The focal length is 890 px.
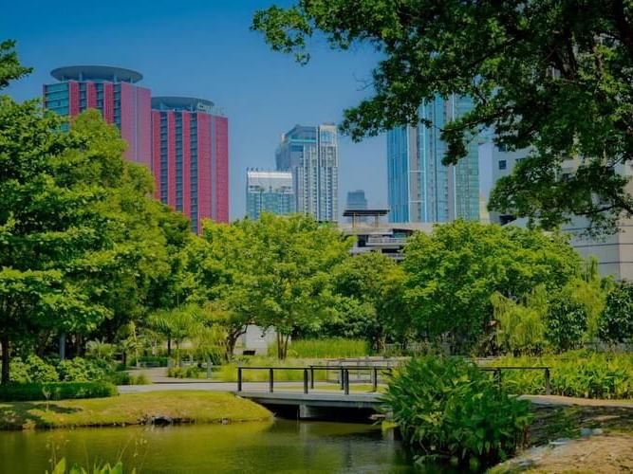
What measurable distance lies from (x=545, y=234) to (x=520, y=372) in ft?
118

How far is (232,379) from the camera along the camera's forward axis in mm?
33906

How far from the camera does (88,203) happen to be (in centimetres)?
2605

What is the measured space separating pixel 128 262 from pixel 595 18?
16.9m

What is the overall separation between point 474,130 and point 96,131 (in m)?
23.4

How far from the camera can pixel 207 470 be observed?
1706cm

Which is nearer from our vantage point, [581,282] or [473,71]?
[473,71]

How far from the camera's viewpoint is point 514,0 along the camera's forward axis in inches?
523

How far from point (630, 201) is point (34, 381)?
18477mm

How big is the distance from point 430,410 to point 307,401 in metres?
7.50

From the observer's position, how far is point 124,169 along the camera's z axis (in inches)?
1542

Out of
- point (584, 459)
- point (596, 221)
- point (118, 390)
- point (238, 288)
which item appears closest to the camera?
point (584, 459)

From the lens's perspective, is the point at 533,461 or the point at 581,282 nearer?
the point at 533,461

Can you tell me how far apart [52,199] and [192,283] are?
2556 cm

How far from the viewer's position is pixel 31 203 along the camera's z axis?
23281 millimetres

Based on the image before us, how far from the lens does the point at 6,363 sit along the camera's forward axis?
86.2 ft

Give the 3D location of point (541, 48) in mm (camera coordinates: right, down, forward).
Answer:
(3401, -2848, 13469)

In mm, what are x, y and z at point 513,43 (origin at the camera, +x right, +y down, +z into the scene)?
(3030, -2979, 13672)

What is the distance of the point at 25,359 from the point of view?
29.3m

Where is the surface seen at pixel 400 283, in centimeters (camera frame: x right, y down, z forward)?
(528, 297, 5628)

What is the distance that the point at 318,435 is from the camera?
22.4 meters

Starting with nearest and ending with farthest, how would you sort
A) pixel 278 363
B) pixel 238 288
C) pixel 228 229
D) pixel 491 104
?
pixel 491 104 → pixel 278 363 → pixel 238 288 → pixel 228 229

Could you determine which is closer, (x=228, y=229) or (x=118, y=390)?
(x=118, y=390)
